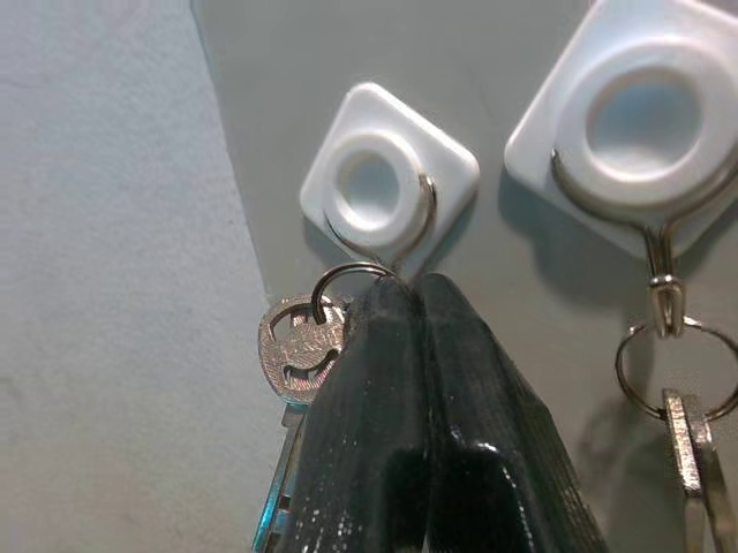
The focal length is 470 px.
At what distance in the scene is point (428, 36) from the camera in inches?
4.27

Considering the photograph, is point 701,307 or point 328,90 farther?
point 328,90

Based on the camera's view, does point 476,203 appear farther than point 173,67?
No

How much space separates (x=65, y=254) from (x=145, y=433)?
94 mm

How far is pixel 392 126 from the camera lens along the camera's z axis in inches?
4.50

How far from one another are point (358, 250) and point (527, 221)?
0.143 feet

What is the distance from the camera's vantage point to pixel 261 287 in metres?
0.160

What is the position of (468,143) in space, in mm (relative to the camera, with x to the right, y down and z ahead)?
(23, -30, 109)

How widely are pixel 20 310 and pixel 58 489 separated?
0.109m

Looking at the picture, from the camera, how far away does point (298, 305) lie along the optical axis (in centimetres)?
11.2

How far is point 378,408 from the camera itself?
0.061 meters

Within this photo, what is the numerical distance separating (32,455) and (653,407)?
1.089 feet

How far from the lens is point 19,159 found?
0.734 ft

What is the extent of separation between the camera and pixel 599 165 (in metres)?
0.085

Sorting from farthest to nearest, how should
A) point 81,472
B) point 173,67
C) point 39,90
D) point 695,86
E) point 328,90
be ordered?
point 81,472, point 39,90, point 173,67, point 328,90, point 695,86

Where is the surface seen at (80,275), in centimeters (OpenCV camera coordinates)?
(-13.6, 0.2, 21.9)

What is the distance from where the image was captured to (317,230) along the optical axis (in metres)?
0.140

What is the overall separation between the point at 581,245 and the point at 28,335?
0.938 feet

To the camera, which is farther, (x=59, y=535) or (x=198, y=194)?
(x=59, y=535)

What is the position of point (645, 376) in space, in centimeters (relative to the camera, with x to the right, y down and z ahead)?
(5.9, 2.3, 9.9)

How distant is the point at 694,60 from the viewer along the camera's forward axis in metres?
0.076

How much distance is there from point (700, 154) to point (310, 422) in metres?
0.078

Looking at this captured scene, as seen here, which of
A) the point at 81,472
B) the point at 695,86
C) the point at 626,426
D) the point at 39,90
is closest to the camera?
the point at 695,86
